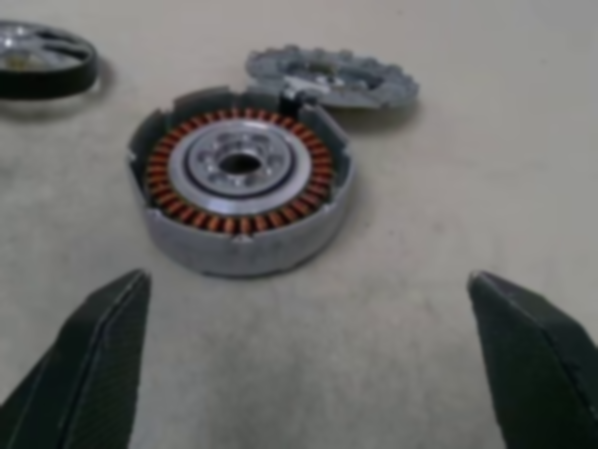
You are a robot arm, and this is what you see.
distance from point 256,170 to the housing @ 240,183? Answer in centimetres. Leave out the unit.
1

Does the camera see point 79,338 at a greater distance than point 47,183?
no

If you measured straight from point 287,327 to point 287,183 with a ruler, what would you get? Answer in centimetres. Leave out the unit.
5

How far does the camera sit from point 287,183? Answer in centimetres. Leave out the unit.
19

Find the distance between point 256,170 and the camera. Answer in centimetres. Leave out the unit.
19

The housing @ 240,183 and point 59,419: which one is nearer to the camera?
point 59,419

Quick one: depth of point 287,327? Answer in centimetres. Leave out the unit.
17

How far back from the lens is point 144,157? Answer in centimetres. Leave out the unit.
20

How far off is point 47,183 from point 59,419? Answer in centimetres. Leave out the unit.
17

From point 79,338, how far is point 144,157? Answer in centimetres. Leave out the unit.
13

